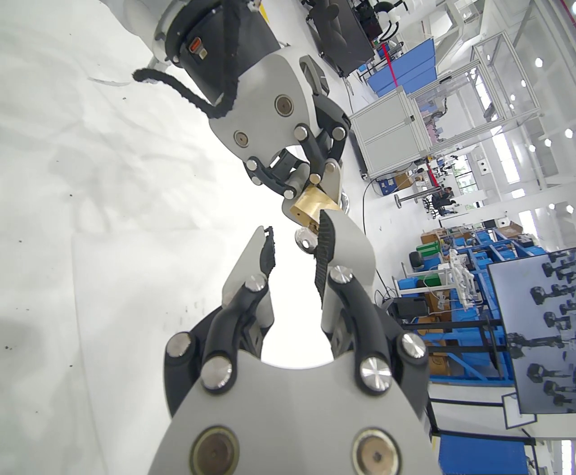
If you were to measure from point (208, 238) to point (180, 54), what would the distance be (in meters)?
0.215

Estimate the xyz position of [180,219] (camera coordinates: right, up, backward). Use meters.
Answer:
(-0.137, 0.010, -0.267)

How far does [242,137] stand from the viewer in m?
0.140

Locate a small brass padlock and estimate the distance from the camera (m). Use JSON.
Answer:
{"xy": [312, 205], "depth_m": 0.157}

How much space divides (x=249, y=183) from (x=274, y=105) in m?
0.264

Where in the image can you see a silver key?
[306,239]

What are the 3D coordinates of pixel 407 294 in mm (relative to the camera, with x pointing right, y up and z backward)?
(1572, -888, -2772)

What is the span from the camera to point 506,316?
5.326 ft

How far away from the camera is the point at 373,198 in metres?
3.212

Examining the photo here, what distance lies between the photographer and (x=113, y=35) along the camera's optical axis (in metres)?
0.259

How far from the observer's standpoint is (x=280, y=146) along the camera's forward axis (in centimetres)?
13.8

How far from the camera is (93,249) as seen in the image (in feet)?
0.645

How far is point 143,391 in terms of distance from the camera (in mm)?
191

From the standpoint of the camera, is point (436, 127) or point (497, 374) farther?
point (436, 127)

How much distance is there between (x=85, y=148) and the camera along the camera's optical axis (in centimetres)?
21.2

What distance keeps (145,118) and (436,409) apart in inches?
155.39

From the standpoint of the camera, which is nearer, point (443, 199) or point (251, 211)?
point (251, 211)

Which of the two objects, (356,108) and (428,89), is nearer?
(428,89)

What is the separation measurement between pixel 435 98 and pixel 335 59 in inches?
70.18
